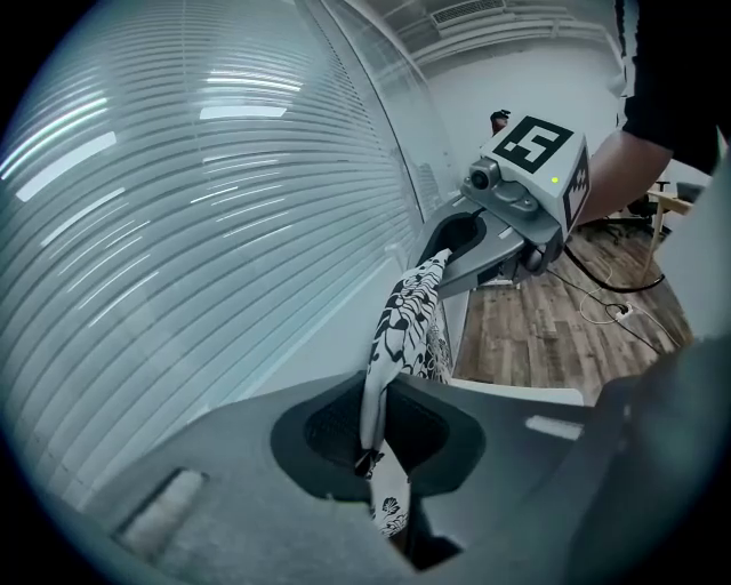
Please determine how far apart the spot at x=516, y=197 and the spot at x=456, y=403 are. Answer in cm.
Close to 15.2cm.
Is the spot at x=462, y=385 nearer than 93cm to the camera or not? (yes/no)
Yes
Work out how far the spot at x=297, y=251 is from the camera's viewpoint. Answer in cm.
I'd say 23.9cm.
